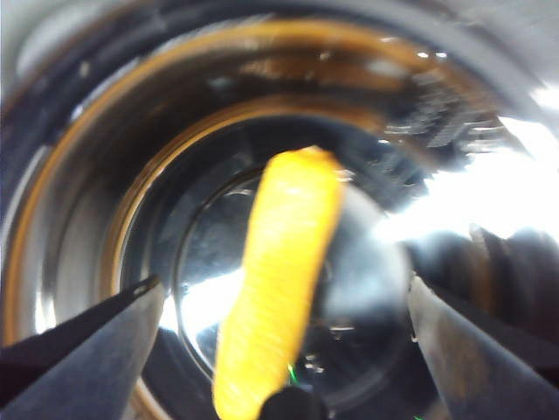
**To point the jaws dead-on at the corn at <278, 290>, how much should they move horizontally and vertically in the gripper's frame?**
0.3 cm to the left and 2.3 cm down

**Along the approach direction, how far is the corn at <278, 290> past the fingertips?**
Roughly 3.3 cm

